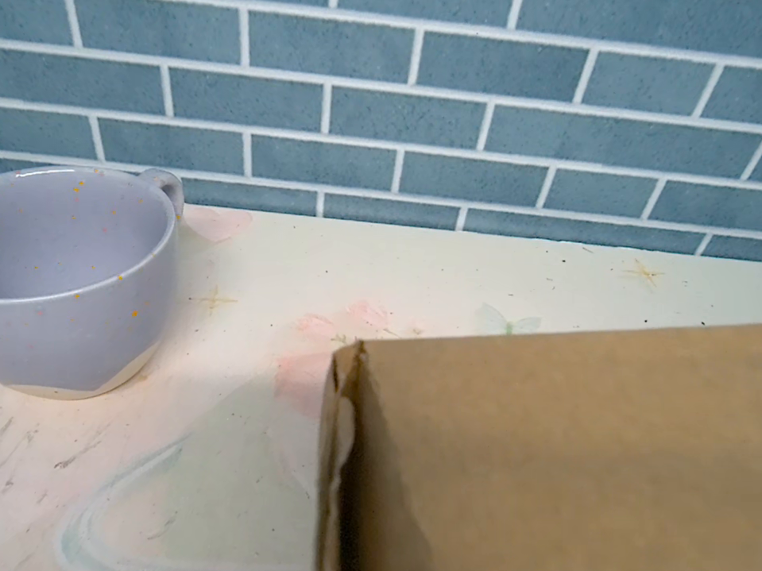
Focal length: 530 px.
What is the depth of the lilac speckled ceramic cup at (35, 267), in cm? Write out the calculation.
Real span: about 12.3 cm
Edges: (29, 392), (41, 167)
Span in the image = sqrt((41 - 29)^2 + (392 - 167)^2) = 225 px
Distance from the camera = focal length * real span / span in the image = 530 * 12.3 / 225 = 29.0 cm
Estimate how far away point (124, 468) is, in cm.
24.8
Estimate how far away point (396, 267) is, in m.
0.390
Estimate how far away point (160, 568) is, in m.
0.218
